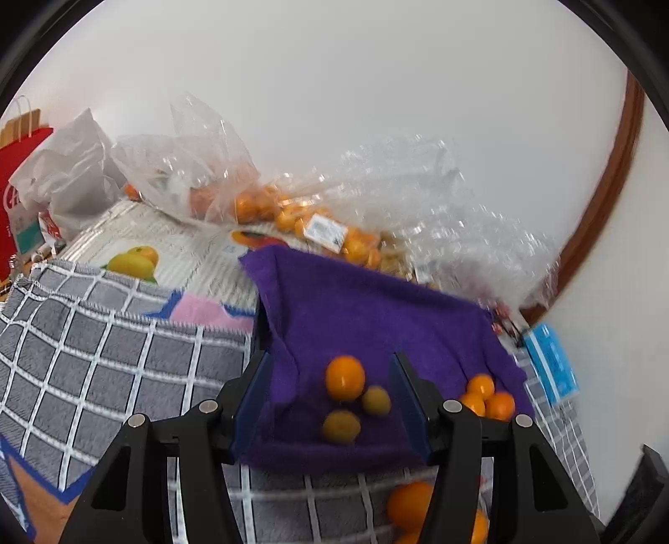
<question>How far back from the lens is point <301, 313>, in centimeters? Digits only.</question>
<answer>25.2</answer>
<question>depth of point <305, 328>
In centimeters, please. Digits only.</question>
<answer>23.9</answer>
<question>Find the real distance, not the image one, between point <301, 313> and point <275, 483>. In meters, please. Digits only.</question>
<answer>0.159</answer>
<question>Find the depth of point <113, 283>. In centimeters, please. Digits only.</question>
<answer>17.6</answer>
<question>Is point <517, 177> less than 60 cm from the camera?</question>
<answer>Yep.</answer>
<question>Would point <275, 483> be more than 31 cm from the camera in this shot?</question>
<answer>Nope.</answer>
